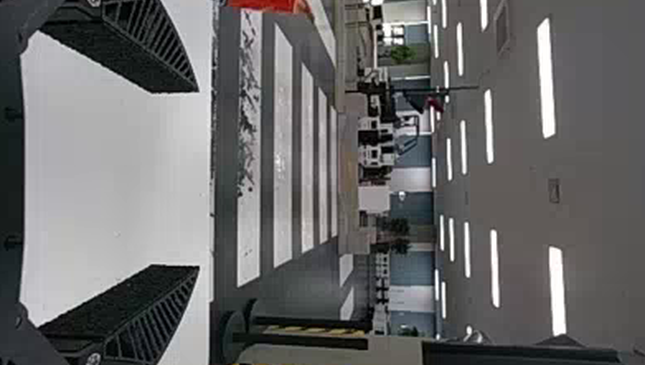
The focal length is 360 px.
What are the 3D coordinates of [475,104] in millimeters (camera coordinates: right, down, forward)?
(3067, -1554, 7111)

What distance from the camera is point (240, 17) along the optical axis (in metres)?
2.533

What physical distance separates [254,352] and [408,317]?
11.271m

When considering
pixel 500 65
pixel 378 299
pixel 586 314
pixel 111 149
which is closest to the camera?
pixel 111 149

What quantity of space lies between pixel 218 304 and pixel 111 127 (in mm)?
1973

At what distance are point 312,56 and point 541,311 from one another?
417.0cm

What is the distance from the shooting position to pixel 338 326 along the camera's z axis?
8.300ft

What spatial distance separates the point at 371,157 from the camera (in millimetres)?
9252

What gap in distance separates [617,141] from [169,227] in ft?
10.604

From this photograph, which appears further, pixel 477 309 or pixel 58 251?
pixel 477 309

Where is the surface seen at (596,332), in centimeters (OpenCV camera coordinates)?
(227.3, 124.8, 296.1)

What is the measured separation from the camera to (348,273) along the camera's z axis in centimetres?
772.8

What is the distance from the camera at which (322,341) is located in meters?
2.154

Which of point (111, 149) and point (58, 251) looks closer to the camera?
point (58, 251)

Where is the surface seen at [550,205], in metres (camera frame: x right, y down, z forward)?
(2.442, 0.248, 3.815)

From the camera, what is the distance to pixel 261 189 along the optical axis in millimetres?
2889

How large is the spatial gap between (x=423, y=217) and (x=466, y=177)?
458.7cm

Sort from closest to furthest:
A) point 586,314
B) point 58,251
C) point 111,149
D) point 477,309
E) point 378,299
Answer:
point 58,251
point 111,149
point 586,314
point 477,309
point 378,299

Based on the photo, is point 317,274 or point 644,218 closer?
point 644,218

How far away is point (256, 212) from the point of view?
2.805 m

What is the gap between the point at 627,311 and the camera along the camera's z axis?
255.6cm

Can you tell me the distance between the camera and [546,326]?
393.2cm

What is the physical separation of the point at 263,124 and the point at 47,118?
104.69 inches
